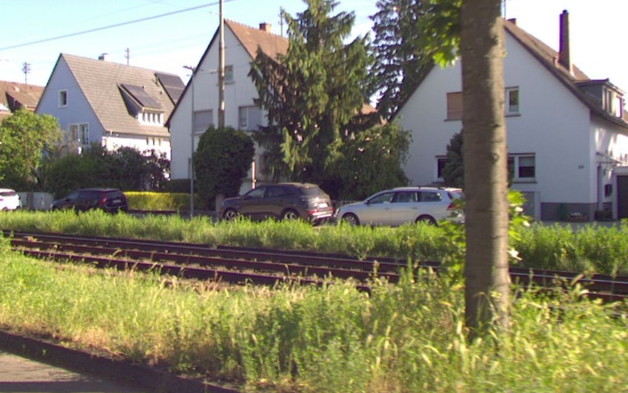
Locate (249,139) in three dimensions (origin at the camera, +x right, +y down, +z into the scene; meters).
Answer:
(-3.16, -2.67, 31.81)

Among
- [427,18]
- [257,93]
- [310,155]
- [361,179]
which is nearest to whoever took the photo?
[427,18]

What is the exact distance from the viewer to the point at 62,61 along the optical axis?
47052mm

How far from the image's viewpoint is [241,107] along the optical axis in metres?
38.1

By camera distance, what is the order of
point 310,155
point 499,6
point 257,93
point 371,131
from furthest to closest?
point 257,93, point 371,131, point 310,155, point 499,6

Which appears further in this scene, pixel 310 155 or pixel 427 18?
pixel 310 155

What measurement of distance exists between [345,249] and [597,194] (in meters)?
18.4

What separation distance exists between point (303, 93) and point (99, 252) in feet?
53.1

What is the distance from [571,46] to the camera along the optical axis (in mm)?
34614

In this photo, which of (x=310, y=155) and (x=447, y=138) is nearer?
(x=310, y=155)

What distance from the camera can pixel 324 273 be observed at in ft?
38.7

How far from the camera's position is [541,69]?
1162 inches

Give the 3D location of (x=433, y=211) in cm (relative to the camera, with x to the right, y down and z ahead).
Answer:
(362, 45, 2148)

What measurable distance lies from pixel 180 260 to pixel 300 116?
1786 cm

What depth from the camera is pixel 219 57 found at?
3895cm

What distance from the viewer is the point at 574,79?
33444 millimetres

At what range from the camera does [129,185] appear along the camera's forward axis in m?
41.7

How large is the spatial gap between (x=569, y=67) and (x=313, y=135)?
14.4 metres

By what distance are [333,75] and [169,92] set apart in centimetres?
2745

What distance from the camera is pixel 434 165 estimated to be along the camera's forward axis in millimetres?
32027

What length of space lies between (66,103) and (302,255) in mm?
37539

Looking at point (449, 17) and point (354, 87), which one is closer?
point (449, 17)

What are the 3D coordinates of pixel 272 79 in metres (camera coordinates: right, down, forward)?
(-1.97, -5.25, 30.77)
